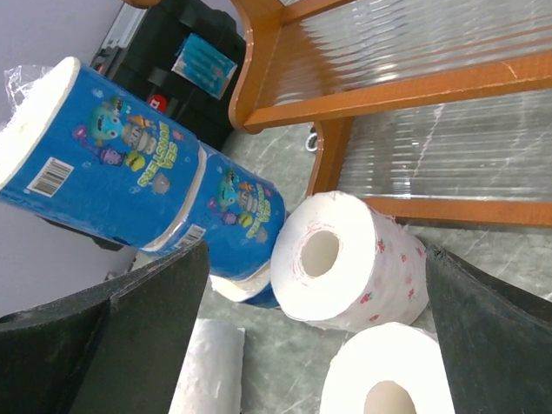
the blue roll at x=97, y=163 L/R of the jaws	left
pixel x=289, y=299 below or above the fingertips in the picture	below
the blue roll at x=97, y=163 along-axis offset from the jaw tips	92 millimetres
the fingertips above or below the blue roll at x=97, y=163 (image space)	below
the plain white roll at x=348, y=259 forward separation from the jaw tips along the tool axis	74 millimetres
